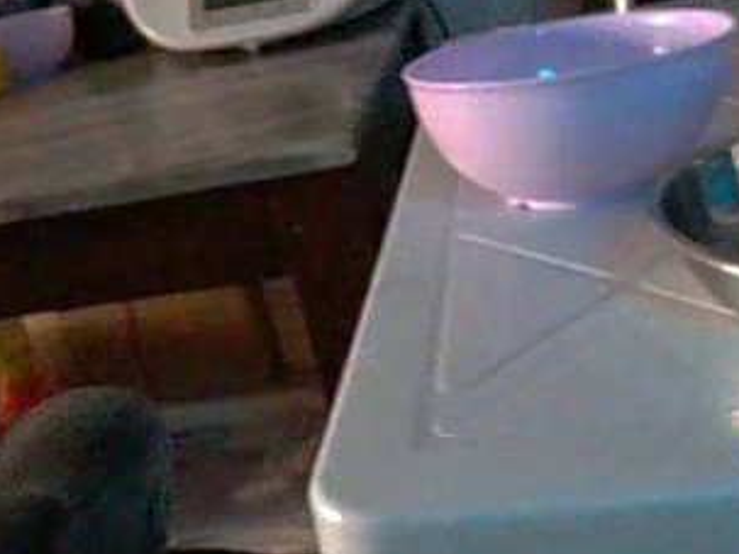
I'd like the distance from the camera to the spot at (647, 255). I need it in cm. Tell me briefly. Maybe 35.6 cm.
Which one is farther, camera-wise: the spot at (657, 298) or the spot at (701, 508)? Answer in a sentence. The farther one is the spot at (657, 298).
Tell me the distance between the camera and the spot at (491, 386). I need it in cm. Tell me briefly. Estimated at 29.1 cm.
